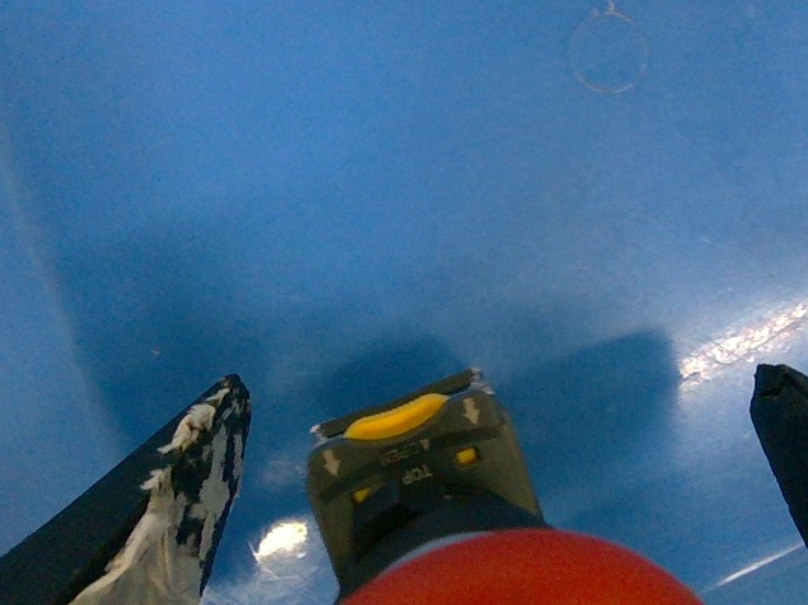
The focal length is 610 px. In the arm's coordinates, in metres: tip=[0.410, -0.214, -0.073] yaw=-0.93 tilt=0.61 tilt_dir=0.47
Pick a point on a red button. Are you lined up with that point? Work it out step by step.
Red button: at (519, 570)
Where the gripper would land if lowered vertically: (506, 397)
Offset right in the picture: about -0.007 m (measured parallel to the ground, though from here the point appears right of the landing spot)
Offset up in the picture: about -0.010 m
Picture right, in the arm's axes = (cos(yaw), sin(yaw)) = (cos(-0.93), sin(-0.93)) = (0.598, -0.802)
Picture up, in the arm's axes = (-sin(yaw), cos(yaw)) = (0.802, 0.598)
Move = offset right * picture right + offset up * picture up = -0.007 * (0.598, -0.802) + (-0.010) * (0.802, 0.598) = (-0.012, 0.000) m
Target = tip + move = (0.410, -0.214) + (-0.012, 0.000) = (0.398, -0.214) m
Distance to move = sqrt((-0.012)^2 + 0.000^2) = 0.012 m
Lined up (within 0.02 m)? 0.012 < 0.02, so yes
